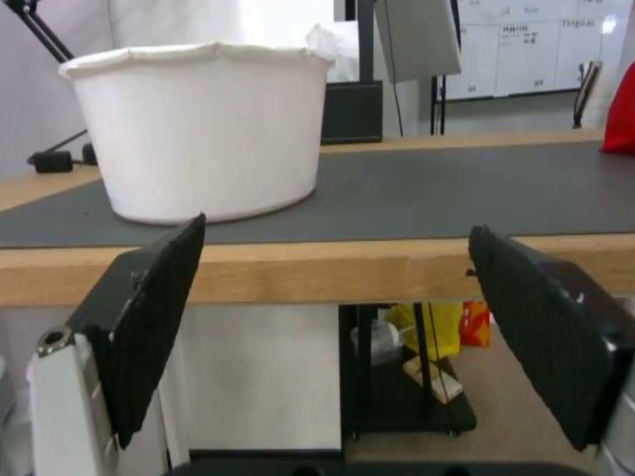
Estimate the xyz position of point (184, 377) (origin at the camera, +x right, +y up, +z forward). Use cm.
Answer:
(-40.4, -31.9, 102.8)

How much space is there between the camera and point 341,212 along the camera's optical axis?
29.1cm

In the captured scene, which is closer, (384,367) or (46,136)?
(46,136)

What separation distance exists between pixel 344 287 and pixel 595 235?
16.5 centimetres

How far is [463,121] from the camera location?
9.199 ft

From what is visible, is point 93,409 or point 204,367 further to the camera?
point 204,367

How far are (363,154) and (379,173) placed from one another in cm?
17.0

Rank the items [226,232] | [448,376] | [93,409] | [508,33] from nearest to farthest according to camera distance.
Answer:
[93,409] < [226,232] < [448,376] < [508,33]

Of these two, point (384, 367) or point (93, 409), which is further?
point (384, 367)

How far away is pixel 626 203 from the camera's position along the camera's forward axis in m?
0.27

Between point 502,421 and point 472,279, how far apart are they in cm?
122.6

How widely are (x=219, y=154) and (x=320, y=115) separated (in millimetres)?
103

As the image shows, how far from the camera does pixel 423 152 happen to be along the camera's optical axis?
54.4 cm

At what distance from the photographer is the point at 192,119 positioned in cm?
23.7

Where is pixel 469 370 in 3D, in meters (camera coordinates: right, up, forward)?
(0.632, -0.413, 1.438)

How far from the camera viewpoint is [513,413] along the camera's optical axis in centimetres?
123.2

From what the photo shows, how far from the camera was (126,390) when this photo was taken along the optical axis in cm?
8.1

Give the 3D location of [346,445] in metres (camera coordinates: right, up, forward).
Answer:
(0.094, -0.513, 1.131)

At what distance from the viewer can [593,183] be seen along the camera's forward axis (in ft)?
1.10

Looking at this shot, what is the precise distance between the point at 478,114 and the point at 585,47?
80.7 centimetres

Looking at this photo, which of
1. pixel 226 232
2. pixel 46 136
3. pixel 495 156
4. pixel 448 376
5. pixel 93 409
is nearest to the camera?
pixel 93 409

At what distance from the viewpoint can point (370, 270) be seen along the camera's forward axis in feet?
0.71

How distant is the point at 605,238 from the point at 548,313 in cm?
17.7
